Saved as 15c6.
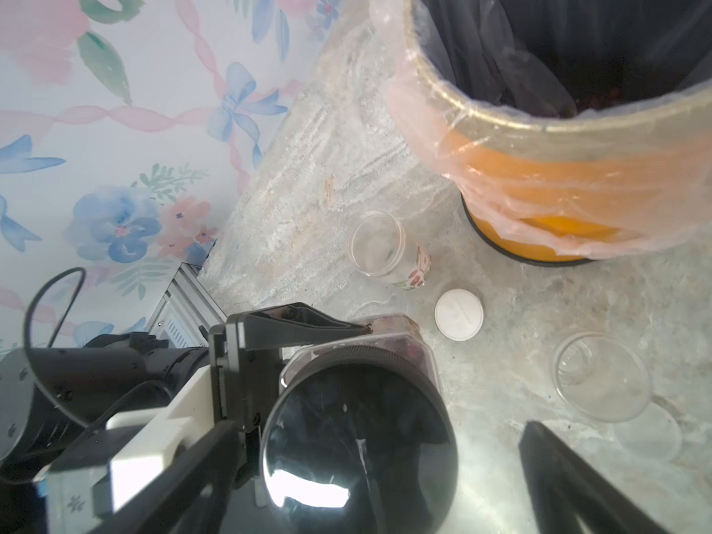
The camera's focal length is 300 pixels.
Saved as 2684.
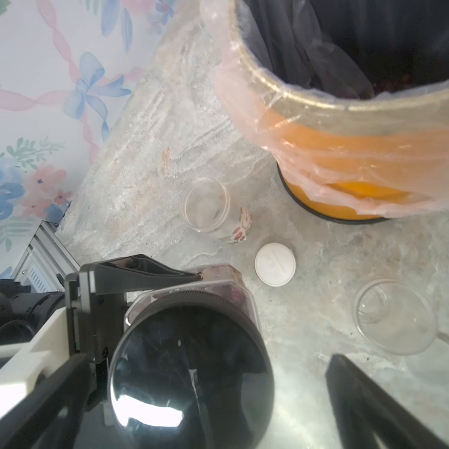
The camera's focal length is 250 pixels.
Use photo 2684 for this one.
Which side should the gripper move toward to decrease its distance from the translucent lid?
Right
